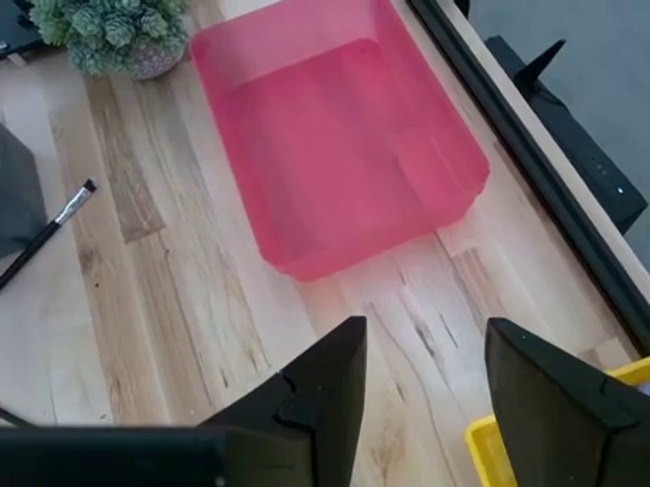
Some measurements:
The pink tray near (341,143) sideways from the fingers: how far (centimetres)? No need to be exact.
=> 5 left
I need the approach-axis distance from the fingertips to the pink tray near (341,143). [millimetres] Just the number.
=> 365
